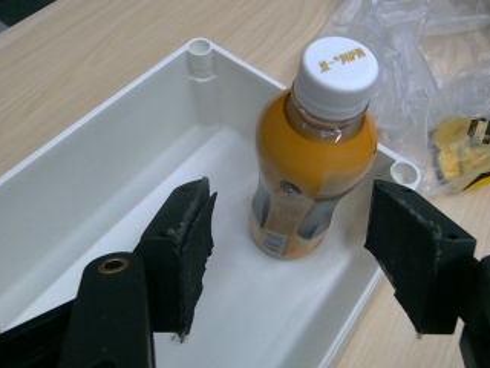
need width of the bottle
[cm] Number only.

5.3

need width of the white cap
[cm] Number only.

2.6

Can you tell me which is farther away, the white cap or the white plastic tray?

white plastic tray

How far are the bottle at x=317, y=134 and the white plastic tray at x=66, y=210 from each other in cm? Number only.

19.9

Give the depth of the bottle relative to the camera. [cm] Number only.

13.6

